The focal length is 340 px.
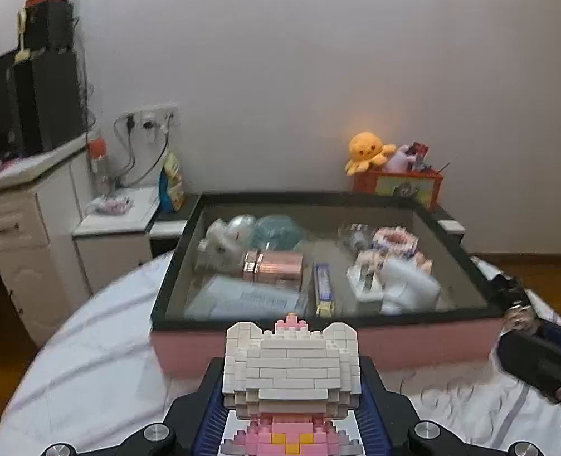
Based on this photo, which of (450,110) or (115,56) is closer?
(115,56)

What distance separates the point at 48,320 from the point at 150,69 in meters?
1.026

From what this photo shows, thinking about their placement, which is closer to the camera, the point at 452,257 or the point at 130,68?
the point at 452,257

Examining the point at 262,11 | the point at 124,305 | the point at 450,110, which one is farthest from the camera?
the point at 450,110

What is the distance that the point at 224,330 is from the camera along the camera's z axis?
0.216 m

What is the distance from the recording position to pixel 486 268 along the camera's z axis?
37.3 cm

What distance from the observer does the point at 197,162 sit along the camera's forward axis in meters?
1.379

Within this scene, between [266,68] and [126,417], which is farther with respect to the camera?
[266,68]

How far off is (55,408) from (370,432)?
236mm

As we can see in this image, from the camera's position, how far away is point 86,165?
117.0 cm

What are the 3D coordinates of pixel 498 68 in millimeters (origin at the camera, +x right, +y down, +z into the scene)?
(992, -790, 1242)

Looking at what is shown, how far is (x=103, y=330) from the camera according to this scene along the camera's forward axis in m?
0.271

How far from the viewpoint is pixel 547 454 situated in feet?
0.485

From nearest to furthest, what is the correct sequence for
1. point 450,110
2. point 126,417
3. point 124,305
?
point 126,417
point 124,305
point 450,110

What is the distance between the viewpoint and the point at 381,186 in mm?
1251

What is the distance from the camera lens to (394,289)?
0.268 meters

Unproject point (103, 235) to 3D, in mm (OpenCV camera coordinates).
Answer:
(-605, 9, 1066)

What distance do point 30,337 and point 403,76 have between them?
6.300 ft

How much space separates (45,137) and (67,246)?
396 millimetres

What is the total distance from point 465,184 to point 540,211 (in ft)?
2.036

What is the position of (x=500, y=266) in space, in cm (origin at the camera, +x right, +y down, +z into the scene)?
(126.4, 18.1, 167.5)

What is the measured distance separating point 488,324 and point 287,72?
123.5cm

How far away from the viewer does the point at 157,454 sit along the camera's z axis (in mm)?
63
